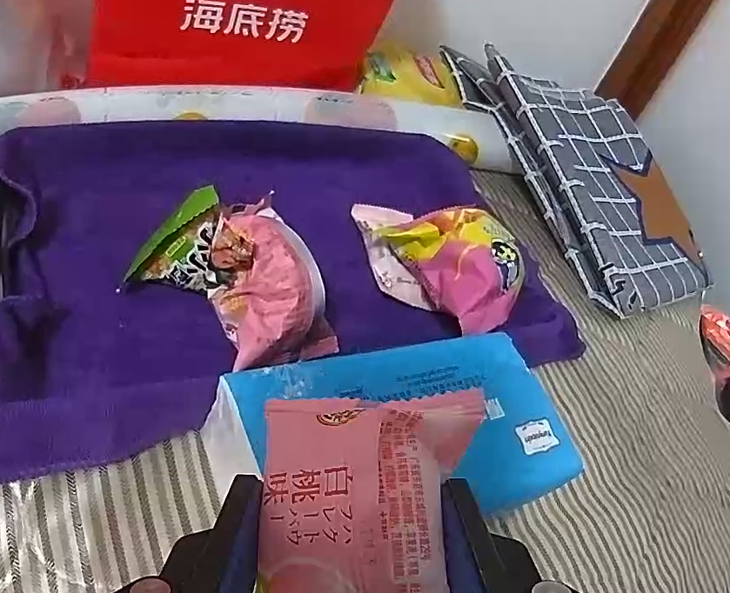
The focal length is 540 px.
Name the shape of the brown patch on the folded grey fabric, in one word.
Star
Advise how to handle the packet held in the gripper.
Grip gently to avoid crushing it.
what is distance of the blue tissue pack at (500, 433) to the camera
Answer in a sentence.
It's roughly 22.5 centimetres from the lens.
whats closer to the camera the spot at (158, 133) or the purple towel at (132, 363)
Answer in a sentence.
The nearer one is the purple towel at (132, 363).
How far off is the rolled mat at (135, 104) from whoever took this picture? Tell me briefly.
About 32.1 centimetres from the camera.
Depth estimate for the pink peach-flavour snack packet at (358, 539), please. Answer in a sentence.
That's 9.8 centimetres.
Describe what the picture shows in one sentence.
A gripper holds a pink snack packet above a striped cloth, with a blue soft pack, more snack packets on a purple towel, a folded grey checked fabric and a red bag beyond.
